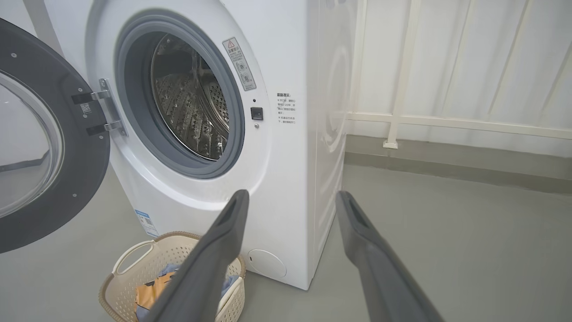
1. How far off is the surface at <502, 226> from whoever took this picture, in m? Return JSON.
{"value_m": 0.736}
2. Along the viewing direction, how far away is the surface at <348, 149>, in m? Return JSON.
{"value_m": 1.208}
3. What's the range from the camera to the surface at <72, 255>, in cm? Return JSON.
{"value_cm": 70.5}
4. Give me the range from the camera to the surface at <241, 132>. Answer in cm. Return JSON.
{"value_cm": 43.0}
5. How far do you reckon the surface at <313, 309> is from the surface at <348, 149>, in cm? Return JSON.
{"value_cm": 85.7}
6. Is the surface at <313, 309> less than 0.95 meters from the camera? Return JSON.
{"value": true}
